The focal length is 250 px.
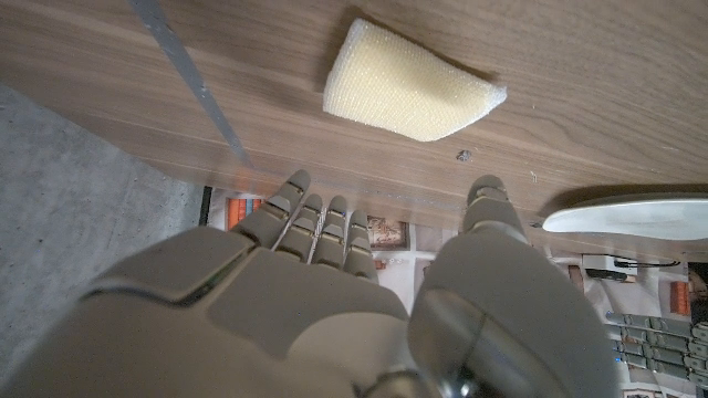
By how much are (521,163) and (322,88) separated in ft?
0.734

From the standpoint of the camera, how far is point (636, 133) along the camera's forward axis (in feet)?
0.637

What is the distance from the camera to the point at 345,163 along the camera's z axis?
33.9 centimetres

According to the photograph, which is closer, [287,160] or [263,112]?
[263,112]

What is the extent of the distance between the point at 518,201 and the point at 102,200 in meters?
0.692

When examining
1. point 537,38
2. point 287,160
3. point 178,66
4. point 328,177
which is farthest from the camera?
point 328,177

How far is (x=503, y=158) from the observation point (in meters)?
0.264

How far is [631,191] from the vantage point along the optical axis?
30.5cm

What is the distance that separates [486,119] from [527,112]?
0.092ft

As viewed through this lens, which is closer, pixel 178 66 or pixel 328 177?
pixel 178 66

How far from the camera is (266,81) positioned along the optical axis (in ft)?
0.639

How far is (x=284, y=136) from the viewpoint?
0.941ft

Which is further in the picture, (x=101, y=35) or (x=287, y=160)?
(x=287, y=160)

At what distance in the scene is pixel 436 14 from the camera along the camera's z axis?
125 mm

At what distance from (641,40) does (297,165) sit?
0.346 m

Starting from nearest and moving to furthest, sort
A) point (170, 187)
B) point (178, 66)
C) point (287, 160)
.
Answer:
point (178, 66) < point (287, 160) < point (170, 187)

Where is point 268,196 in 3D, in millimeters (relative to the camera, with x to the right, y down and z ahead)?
(-239, -28, 653)

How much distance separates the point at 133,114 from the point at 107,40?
13.9 centimetres

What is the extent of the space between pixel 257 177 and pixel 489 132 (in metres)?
0.408

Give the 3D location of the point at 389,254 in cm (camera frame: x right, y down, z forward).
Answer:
(9.3, 12.9, 72.2)

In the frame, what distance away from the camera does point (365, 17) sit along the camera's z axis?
13.2 cm

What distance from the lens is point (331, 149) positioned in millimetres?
302

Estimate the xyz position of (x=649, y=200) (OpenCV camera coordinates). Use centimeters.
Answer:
(32.3, -0.7, 27.2)
